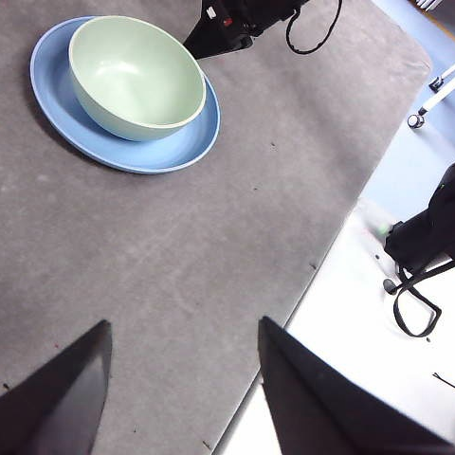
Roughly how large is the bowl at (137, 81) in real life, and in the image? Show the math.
True size: about 13.5 cm
Opposite edges: (94, 19), (172, 131)
Size in the image = sqrt((172 - 94)^2 + (131 - 19)^2) = 136 px
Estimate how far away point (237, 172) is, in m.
0.490
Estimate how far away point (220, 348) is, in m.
0.383
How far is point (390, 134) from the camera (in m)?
0.650
